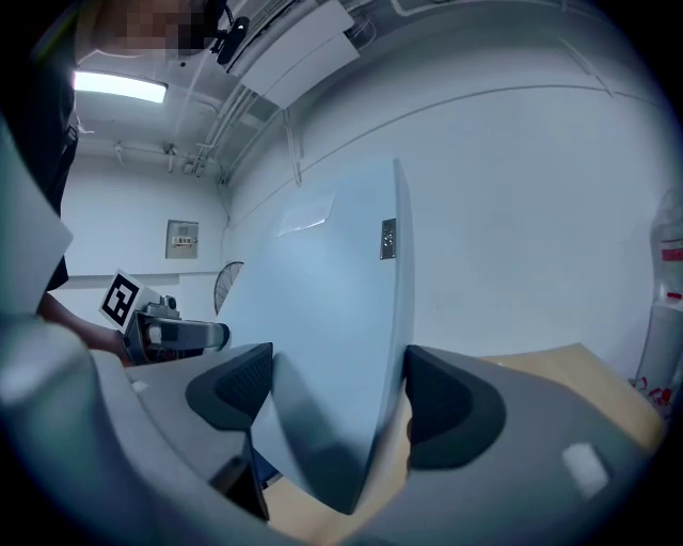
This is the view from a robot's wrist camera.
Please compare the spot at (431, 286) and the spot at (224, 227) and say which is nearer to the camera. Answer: the spot at (431, 286)
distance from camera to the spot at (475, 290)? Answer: about 0.69 m
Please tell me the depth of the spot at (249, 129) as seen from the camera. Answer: about 1.75 m
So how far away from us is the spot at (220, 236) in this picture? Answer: about 2.55 m
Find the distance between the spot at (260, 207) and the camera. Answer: about 1.89 m
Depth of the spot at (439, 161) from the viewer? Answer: about 0.77 m
